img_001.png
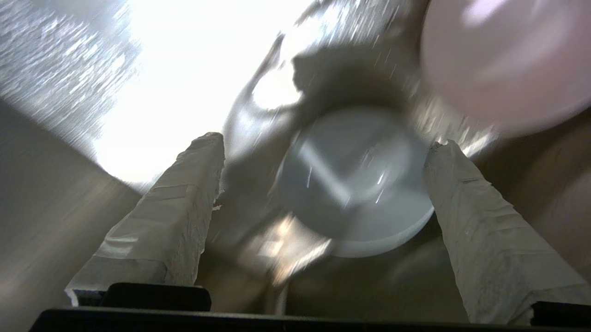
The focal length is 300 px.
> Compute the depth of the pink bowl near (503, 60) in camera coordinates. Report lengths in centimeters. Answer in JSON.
{"answer_cm": 22.0}
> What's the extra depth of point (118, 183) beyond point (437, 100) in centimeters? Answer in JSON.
{"answer_cm": 4.6}
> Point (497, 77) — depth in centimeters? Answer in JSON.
{"answer_cm": 22.3}
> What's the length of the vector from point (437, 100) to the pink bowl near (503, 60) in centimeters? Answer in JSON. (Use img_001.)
{"answer_cm": 5.2}
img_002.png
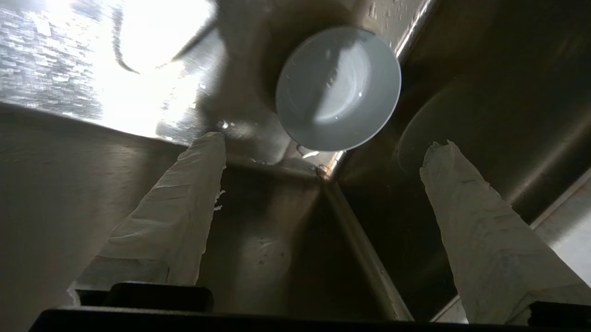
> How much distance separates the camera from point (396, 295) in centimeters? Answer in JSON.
{"answer_cm": 27.7}
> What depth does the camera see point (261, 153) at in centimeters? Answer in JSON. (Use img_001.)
{"answer_cm": 27.5}
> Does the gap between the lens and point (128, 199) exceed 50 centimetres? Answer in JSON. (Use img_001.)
{"answer": false}
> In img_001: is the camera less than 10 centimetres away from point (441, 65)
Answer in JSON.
{"answer": false}
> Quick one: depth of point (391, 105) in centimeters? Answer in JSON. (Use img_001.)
{"answer_cm": 25.1}
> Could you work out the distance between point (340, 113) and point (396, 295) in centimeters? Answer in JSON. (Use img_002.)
{"answer_cm": 19.6}
